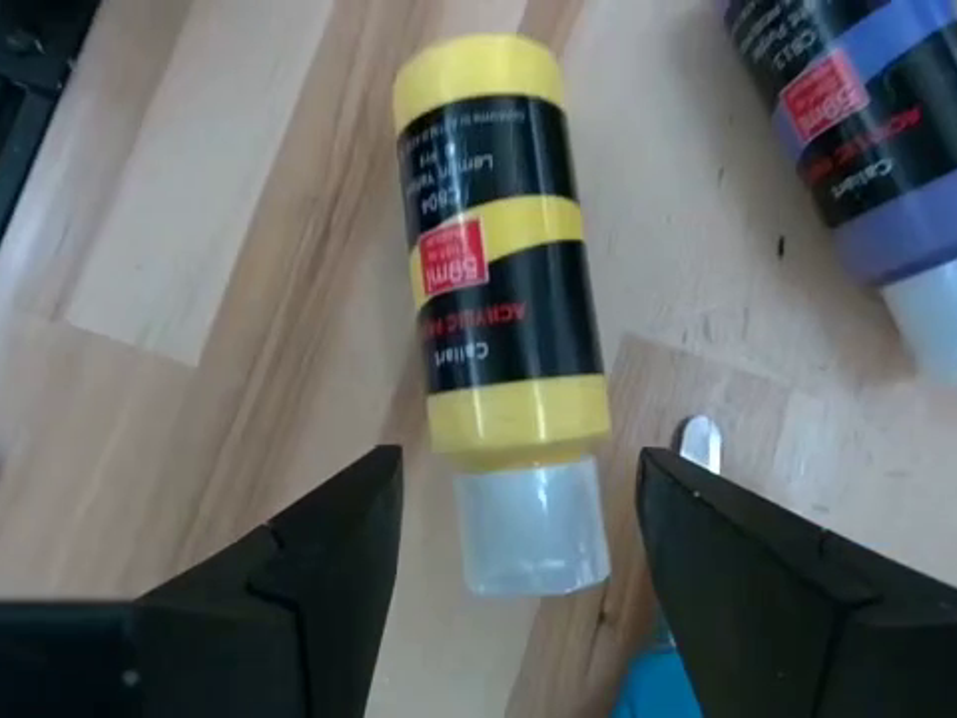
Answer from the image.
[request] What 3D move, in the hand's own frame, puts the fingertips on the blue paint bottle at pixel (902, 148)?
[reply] Right: 6.7 centimeters, up: 5.1 centimeters, forward: 2.3 centimeters.
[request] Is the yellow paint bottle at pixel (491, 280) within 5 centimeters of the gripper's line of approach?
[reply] Yes.
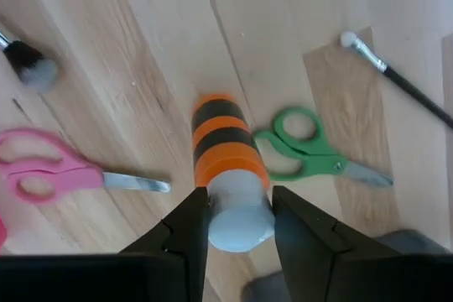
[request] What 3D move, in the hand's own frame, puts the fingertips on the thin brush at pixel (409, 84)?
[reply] Right: 12.2 centimeters, up: 3.7 centimeters, forward: 9.5 centimeters.
